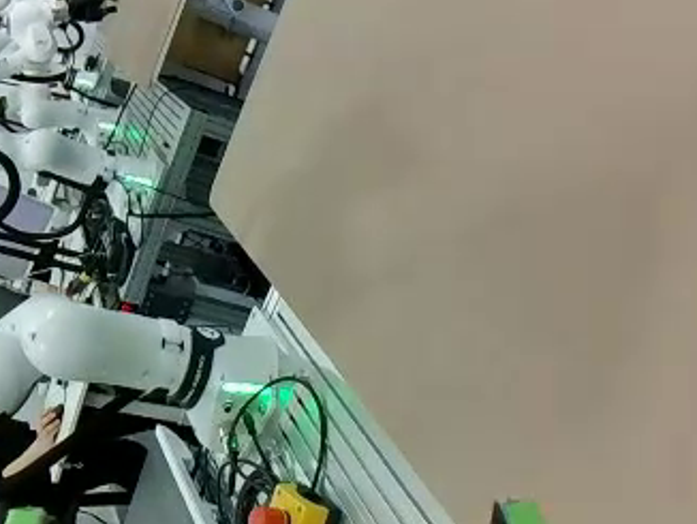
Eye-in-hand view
What is the depth value of point 636,460?
A) 1413 mm B) 967 mm C) 453 mm D) 662 mm
Answer: C) 453 mm
What is the depth value of point 388,454?
A) 1622 mm B) 892 mm C) 2949 mm
Answer: B) 892 mm
What is the depth value of point 240,58?
A) 4102 mm B) 2692 mm C) 1767 mm D) 1160 mm
Answer: A) 4102 mm
What is the depth value of point 462,338?
A) 295 mm B) 1352 mm C) 632 mm
Answer: C) 632 mm
